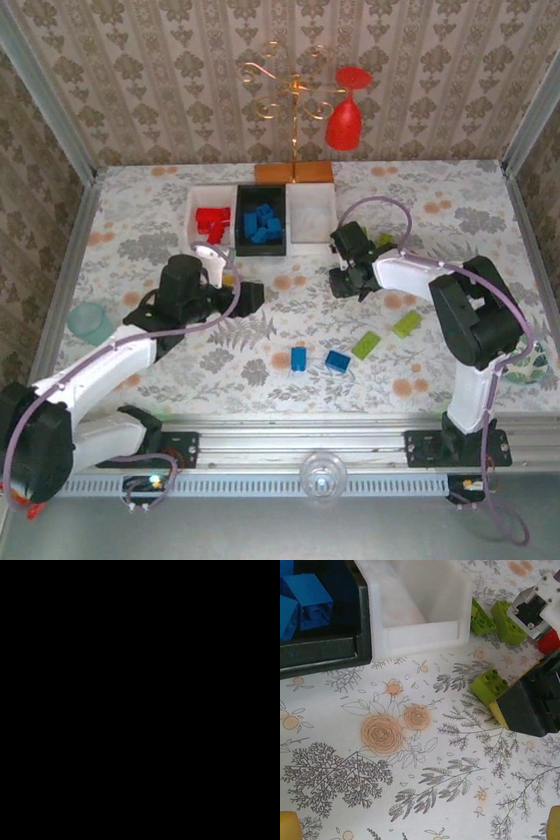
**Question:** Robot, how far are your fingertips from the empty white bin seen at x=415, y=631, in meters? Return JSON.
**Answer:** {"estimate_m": 0.218}

